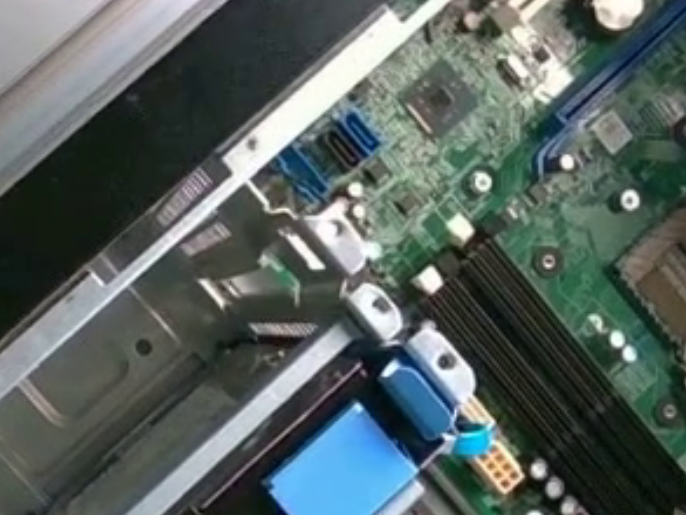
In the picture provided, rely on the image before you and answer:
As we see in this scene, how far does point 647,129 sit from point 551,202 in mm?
47

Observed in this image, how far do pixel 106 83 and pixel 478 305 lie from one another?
0.157m

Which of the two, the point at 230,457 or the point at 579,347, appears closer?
the point at 230,457

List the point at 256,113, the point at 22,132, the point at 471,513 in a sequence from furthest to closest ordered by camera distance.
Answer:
the point at 471,513 → the point at 22,132 → the point at 256,113

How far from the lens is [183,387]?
1.053ft

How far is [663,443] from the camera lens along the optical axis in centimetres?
36.7

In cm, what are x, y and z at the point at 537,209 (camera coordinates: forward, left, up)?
(35.9, -6.9, 1.7)

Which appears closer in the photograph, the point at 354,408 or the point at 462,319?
the point at 354,408

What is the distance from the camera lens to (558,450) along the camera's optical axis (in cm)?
34.9

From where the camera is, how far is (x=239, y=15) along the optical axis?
0.171 metres

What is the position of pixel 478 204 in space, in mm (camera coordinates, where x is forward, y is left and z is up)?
(353, -48, 18)

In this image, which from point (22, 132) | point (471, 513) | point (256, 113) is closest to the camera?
point (256, 113)

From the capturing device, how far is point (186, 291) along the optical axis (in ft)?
1.088

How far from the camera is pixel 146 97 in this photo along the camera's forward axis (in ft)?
0.543

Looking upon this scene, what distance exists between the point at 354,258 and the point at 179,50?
2.11 inches

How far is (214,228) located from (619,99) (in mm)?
190

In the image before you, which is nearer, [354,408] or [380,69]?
[354,408]

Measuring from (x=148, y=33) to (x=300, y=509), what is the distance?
0.712 feet

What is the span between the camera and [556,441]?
13.74 inches

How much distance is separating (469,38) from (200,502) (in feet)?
0.743

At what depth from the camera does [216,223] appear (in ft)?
0.781

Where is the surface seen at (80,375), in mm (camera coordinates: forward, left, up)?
(321, 94, -42)

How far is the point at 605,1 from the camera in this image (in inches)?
14.30
